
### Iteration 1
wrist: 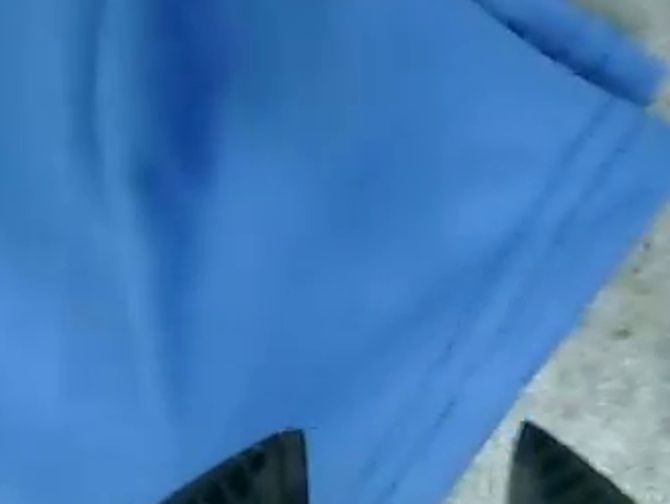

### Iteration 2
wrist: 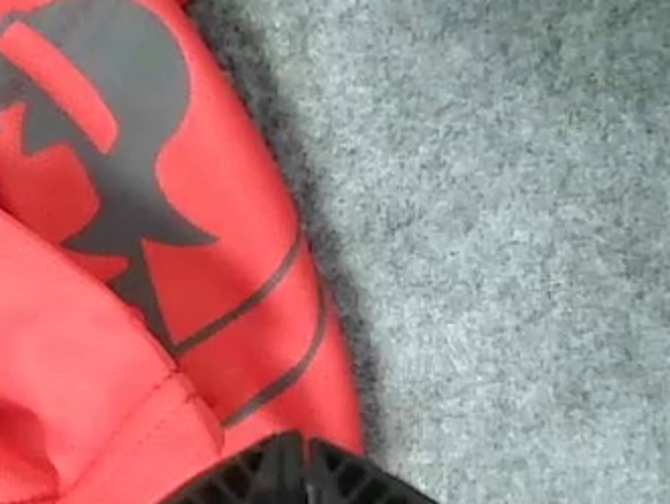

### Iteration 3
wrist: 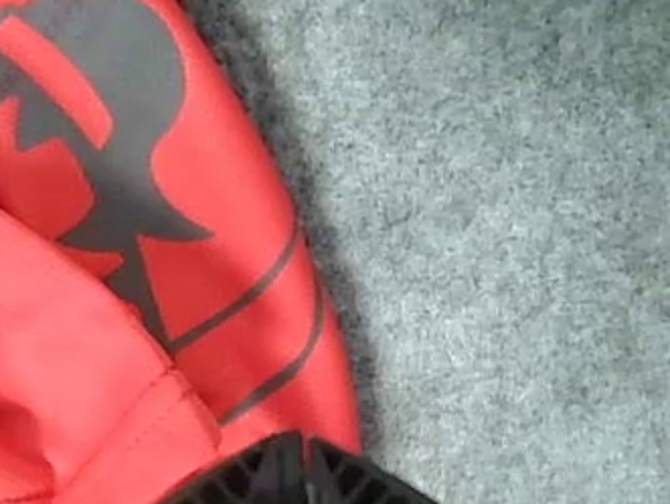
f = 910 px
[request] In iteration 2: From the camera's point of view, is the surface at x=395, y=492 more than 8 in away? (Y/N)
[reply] N.
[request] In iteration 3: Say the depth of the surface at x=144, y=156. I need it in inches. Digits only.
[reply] 8.0
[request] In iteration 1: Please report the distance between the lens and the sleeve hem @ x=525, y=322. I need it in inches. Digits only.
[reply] 7.3
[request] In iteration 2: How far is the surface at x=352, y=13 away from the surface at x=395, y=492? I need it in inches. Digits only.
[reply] 5.5
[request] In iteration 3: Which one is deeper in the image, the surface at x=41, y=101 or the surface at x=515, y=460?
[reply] surface at x=515, y=460
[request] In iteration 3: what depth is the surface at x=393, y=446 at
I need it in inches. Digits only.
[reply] 9.3
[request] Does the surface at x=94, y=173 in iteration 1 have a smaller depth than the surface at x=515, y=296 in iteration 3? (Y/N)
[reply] Y.
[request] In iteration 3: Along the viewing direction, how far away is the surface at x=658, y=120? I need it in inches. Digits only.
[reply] 8.5
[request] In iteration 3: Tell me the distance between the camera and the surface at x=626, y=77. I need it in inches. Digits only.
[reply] 8.5
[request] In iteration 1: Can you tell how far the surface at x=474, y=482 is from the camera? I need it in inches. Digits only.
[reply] 7.8
